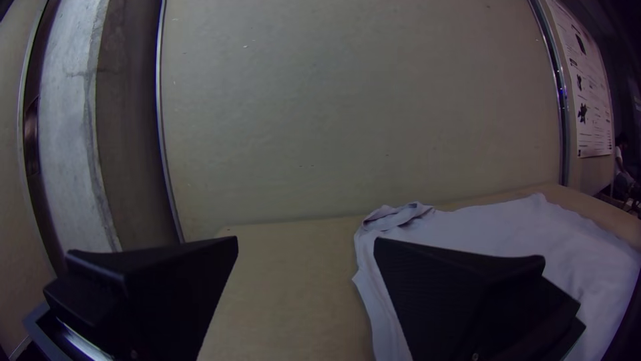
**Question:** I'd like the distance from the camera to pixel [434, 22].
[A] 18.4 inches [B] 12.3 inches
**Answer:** A

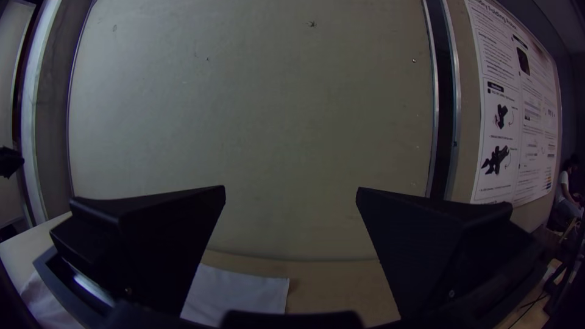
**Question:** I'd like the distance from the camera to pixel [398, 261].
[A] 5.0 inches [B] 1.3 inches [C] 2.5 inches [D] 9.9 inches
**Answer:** C

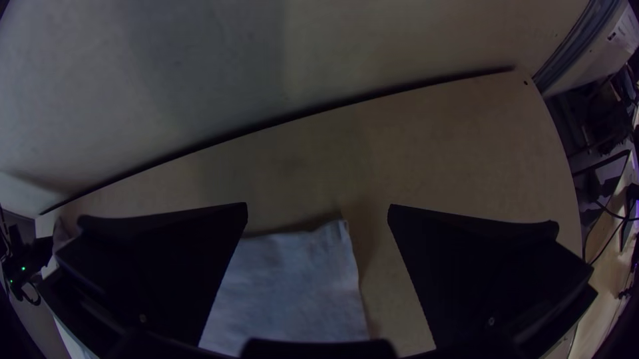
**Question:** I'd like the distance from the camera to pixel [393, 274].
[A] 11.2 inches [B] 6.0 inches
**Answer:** B

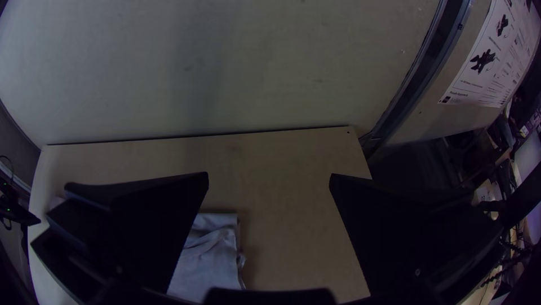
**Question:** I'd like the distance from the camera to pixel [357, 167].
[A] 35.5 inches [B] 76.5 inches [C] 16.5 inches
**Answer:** C

